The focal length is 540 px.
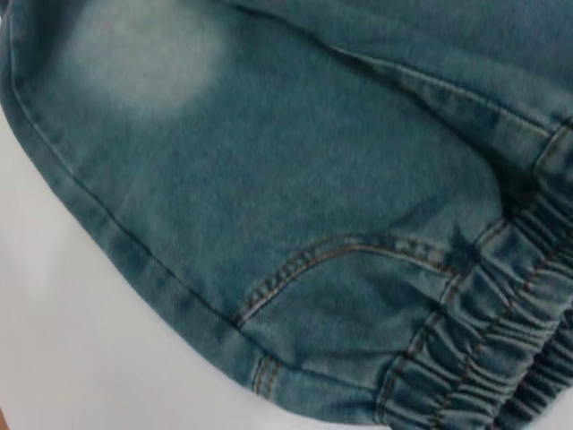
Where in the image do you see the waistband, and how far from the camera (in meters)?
[502, 359], 0.216 meters

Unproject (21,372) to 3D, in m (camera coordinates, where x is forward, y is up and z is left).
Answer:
(0.322, -0.092, 0.160)

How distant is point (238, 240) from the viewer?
28.9 centimetres

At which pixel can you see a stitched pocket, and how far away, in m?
(340, 260), 0.263 m

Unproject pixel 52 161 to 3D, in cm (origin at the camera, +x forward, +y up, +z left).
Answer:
(37.5, 3.8, 16.5)

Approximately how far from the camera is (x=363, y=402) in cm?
23.6

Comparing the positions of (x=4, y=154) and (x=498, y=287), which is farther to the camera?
(x=4, y=154)

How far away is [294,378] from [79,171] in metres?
0.207

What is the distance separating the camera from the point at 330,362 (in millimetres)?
247

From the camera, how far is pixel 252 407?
25.8 cm

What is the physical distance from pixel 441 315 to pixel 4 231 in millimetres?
297

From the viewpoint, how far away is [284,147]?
0.976 feet

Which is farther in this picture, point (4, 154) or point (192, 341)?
point (4, 154)

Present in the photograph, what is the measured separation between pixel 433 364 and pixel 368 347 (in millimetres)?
29

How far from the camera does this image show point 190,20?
0.360 meters

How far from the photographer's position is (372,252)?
0.258m

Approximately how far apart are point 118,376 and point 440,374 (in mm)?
171

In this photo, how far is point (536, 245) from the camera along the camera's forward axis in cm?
22.2
